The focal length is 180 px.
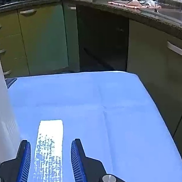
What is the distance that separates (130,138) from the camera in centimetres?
27.0

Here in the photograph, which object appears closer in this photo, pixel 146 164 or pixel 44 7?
pixel 146 164

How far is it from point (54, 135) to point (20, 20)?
1389mm

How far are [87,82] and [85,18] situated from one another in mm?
932

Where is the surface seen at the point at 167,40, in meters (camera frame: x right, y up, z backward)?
(0.305, 0.192, -0.639)

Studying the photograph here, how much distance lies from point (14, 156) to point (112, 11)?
2.824 ft

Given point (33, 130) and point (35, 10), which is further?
point (35, 10)

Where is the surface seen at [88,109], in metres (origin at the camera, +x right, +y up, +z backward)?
(-0.005, -0.033, -0.325)

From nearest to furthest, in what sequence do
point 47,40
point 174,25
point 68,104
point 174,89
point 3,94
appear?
point 3,94
point 68,104
point 174,25
point 174,89
point 47,40

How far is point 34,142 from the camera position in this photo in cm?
25.8

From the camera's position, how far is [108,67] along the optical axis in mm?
1130

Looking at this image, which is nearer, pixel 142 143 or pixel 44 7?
pixel 142 143

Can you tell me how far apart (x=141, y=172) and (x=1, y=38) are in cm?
151.8

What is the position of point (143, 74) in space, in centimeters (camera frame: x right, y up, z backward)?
(25.3, 8.1, -84.1)

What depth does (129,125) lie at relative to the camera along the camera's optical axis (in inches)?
11.48

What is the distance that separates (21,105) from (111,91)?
18.3cm

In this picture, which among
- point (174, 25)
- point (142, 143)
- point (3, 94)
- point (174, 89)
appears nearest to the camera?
point (3, 94)

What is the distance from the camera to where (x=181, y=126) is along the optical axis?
2.229ft

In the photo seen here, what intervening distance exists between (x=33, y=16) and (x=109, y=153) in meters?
1.461

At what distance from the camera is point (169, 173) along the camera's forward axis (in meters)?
0.216

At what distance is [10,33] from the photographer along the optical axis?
1.386 m

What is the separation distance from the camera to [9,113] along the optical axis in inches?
8.13

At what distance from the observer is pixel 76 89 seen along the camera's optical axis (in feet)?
1.234
